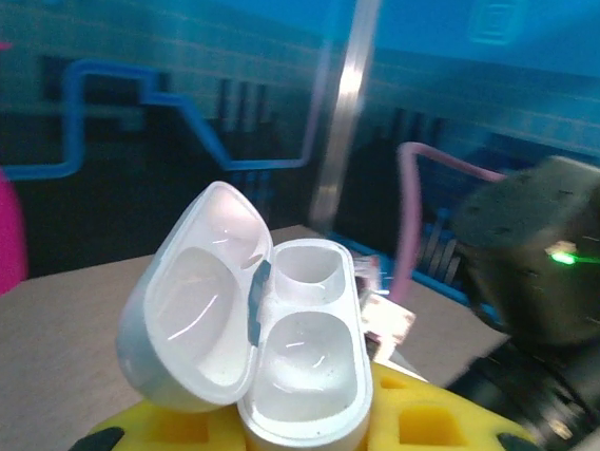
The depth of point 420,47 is 0.787 m.
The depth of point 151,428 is 0.062 m.
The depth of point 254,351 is 0.066 m.
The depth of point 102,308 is 0.527 m.
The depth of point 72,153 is 0.548 m.
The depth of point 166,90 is 0.615 m.
